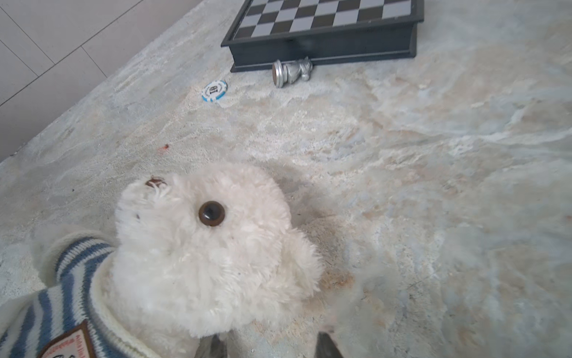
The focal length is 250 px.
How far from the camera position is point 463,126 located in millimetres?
255

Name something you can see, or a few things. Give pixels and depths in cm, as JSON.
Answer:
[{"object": "blue-and-white striped shirt", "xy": [50, 343], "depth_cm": 11.9}]

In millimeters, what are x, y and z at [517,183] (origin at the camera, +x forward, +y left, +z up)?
(214, -182, -5)

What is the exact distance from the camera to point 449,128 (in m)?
0.255

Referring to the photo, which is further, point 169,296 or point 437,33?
point 437,33

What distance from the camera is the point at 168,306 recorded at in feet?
0.431

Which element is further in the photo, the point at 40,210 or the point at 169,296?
the point at 40,210

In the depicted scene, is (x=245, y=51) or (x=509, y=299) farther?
(x=245, y=51)

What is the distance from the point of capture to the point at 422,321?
171 millimetres

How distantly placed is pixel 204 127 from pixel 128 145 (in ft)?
0.403

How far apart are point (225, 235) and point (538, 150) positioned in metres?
0.262

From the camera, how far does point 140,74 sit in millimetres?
458

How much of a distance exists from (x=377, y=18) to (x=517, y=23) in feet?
0.494

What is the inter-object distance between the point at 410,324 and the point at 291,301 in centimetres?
8.8

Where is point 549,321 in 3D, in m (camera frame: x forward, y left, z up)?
(0.162, -0.163, -0.083)

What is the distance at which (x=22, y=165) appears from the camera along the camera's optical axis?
15.23 inches

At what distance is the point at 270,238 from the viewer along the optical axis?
0.149 meters

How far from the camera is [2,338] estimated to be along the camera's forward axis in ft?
0.417
